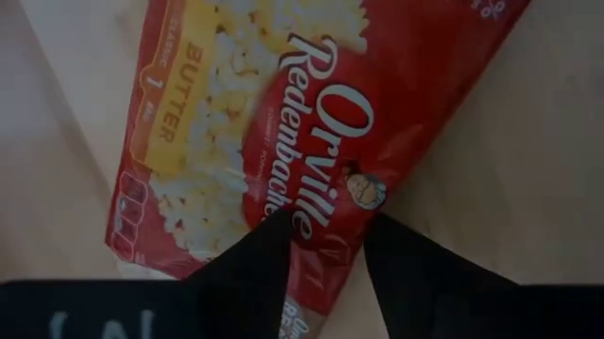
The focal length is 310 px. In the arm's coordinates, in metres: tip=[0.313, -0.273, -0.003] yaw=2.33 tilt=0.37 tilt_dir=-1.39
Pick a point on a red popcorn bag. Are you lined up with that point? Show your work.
Red popcorn bag: at (265, 123)
Going straight down, the gripper lands at: (332, 225)
Error right in the picture ~ -0.017 m
Error up in the picture ~ 0.036 m
Picture right, in the arm's axes = (cos(yaw), sin(yaw)) = (cos(2.33), sin(2.33)) = (-0.688, 0.725)
Picture up, in the arm's axes = (-sin(yaw), cos(yaw)) = (-0.725, -0.688)
Move = error right * picture right + error up * picture up = -0.017 * (-0.688, 0.725) + 0.036 * (-0.725, -0.688) = (-0.014, -0.037) m
New position = tip + move = (0.313, -0.273) + (-0.014, -0.037) = (0.299, -0.310) m
Distance to move = sqrt((-0.014)**2 + (-0.037)**2) = 0.040 m
Lined up (within 0.02 m)? 0.040 >= 0.02, so no
